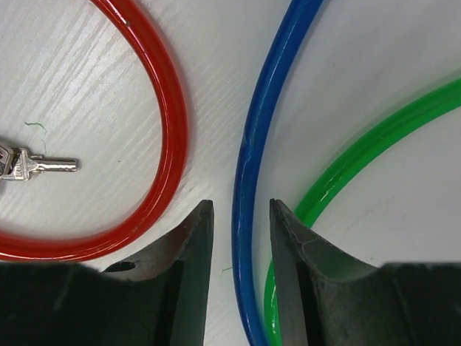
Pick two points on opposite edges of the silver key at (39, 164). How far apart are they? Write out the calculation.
Actual size ≈ 3.4 cm
Endpoints: (13, 164), (77, 164)
Apparent size = 77 - 13 = 64 px
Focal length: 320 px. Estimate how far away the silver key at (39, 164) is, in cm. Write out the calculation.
Distance = focal length · actual size / apparent size = 320 · 3.4 / 64 = 17.0 cm
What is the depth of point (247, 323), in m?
0.207
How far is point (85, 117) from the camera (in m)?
0.162
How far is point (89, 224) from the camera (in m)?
0.185
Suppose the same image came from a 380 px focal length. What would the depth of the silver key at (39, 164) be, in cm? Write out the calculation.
Distance = focal length · actual size / apparent size = 380 · 3.4 / 64 = 20.2 cm
